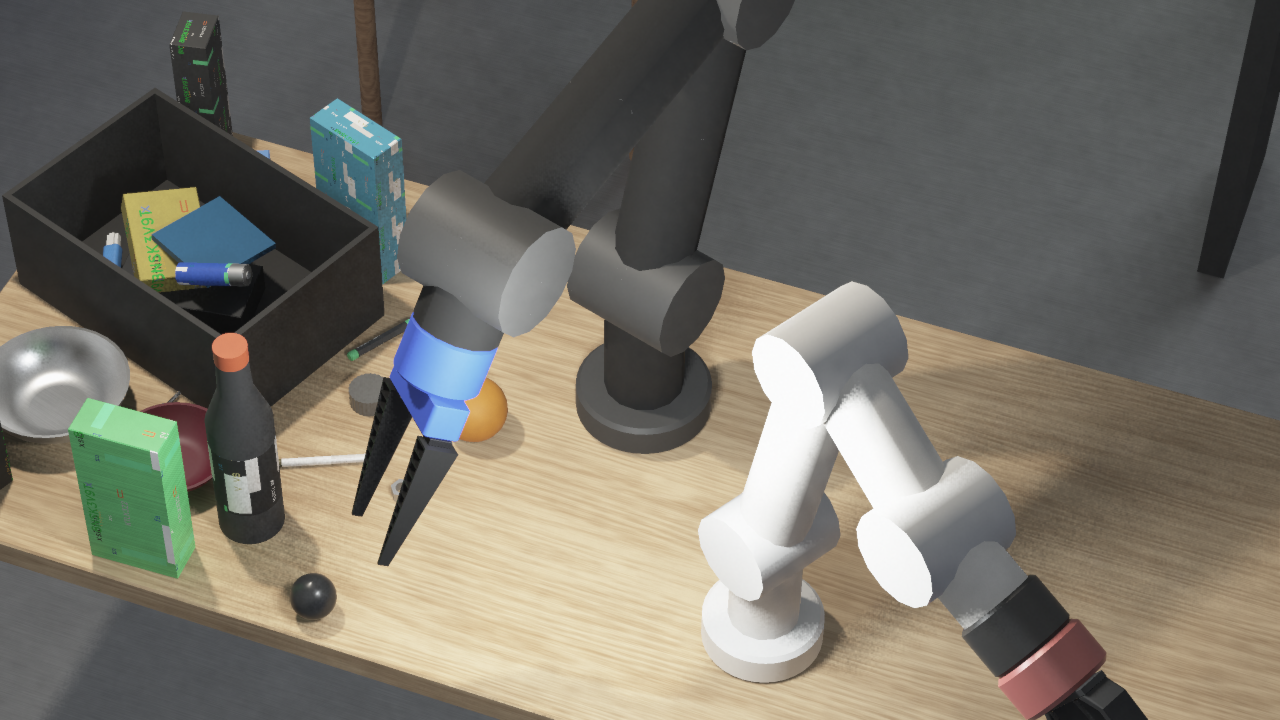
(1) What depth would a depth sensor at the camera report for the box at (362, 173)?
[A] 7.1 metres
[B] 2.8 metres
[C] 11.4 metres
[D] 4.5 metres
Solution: [B]
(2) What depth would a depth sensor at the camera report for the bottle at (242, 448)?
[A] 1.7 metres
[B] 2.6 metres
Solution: [B]
